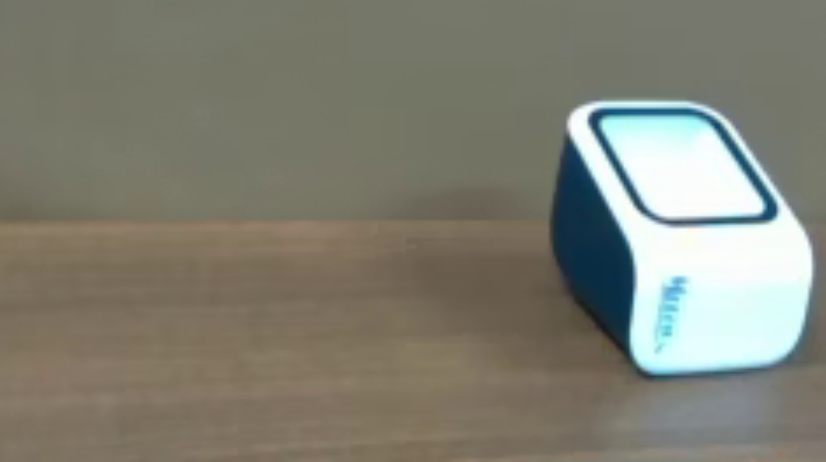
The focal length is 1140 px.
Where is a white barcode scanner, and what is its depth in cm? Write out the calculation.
Location: (680, 239)
Edges: (554, 238), (806, 238)
Size in the image = 806 − 554 = 252 px
Real size ≈ 11.6 cm
Depth = focal length × real size ÷ size in the image = 1140 × 11.6 ÷ 252 = 52.5 cm
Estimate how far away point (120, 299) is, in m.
0.539
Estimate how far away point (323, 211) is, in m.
0.635
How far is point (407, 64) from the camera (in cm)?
59.6
